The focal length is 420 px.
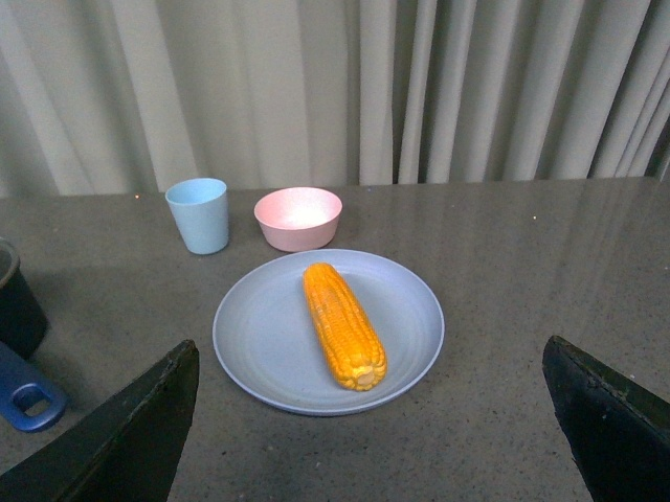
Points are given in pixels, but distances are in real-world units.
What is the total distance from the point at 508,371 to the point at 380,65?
0.45 metres

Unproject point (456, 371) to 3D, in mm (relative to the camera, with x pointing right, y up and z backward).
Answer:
(112, -107, -382)

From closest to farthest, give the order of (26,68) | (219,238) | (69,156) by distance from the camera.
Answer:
(219,238), (26,68), (69,156)

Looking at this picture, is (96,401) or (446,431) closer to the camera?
(446,431)

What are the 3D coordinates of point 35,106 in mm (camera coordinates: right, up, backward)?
(-456, 228, -627)

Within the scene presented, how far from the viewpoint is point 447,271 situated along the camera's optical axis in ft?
1.68

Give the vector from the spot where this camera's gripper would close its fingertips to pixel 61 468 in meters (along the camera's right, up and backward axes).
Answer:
(-0.048, -0.009, 0.039)

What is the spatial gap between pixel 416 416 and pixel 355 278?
183 mm

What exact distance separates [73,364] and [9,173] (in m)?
0.51

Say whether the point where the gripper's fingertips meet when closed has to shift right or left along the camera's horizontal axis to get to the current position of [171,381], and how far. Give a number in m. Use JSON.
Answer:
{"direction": "left", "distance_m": 0.041}

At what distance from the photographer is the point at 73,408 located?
1.174ft

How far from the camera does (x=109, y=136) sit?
671 millimetres

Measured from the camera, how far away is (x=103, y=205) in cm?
68.2

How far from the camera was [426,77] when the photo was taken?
61.5 centimetres

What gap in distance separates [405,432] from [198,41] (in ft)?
1.94

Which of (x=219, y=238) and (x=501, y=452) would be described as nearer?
(x=501, y=452)

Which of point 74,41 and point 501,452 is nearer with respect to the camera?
point 501,452

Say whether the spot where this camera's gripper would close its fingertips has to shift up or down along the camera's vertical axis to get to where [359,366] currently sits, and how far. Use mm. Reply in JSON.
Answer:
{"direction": "down", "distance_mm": 69}

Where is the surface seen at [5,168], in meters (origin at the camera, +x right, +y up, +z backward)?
(-0.566, 0.150, -0.709)

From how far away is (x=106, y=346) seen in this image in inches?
16.48

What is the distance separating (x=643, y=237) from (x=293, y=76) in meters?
0.54

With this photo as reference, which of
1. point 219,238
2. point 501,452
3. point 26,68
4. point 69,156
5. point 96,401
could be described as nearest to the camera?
point 501,452

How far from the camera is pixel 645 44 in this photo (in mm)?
598

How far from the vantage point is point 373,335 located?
0.36m

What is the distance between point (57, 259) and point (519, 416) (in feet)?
1.90

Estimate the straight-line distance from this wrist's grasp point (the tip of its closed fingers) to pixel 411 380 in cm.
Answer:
26.5

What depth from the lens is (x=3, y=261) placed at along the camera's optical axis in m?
0.40
